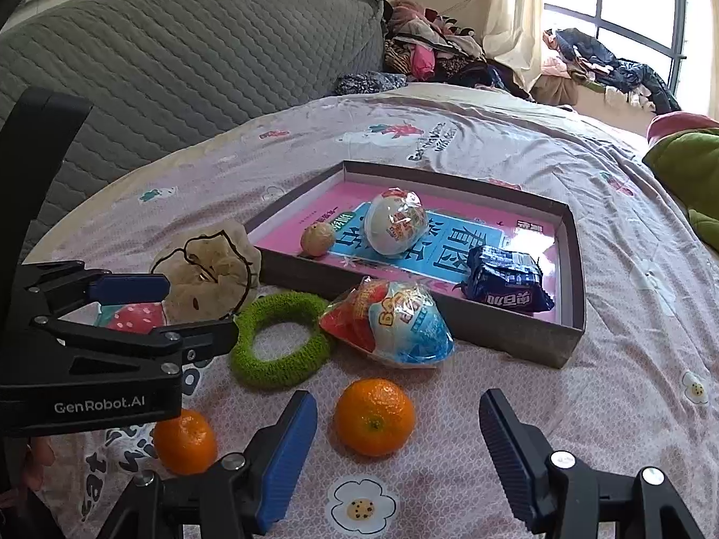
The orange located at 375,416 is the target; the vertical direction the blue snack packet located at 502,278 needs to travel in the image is down.
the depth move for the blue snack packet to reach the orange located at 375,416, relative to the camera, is closer
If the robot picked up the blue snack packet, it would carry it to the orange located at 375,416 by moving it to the left in the frame.
